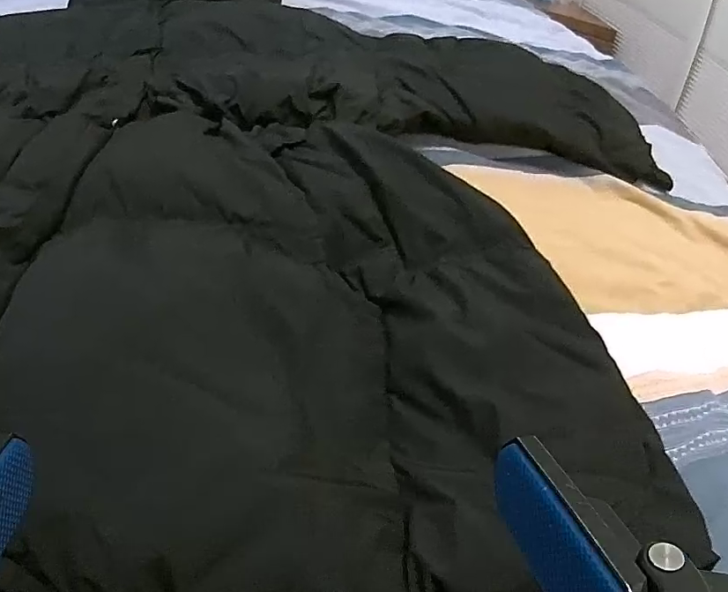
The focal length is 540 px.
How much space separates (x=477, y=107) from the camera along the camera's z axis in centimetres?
49.3

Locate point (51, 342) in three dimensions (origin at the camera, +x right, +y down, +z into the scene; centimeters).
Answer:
(-11.7, 1.9, 18.0)

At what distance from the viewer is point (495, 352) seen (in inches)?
9.64

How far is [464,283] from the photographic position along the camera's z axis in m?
0.28

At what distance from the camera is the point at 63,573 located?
13.4 cm

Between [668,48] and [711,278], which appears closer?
[711,278]

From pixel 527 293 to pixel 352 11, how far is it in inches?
27.18

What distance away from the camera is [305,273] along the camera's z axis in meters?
0.26

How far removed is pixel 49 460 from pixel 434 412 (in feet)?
0.51

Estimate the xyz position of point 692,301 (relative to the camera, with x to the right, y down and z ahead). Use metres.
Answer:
(0.284, 0.007, 0.405)

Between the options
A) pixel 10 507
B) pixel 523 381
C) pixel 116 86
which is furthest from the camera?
pixel 116 86

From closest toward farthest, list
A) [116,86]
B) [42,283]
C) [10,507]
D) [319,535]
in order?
[10,507]
[319,535]
[42,283]
[116,86]

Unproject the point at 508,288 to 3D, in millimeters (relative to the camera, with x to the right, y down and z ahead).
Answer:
(76, -4, 278)

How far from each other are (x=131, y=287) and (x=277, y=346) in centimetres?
6.6

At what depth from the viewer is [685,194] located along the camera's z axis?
559 millimetres

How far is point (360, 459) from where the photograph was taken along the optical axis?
0.21 metres

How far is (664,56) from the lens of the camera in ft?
4.81

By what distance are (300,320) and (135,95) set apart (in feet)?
0.96

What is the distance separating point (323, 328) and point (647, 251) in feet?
1.12

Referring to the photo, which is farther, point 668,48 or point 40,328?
point 668,48

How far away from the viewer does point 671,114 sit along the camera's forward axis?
2.556 feet

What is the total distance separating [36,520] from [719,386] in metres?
0.42

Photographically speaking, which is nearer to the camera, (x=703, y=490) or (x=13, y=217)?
(x=13, y=217)
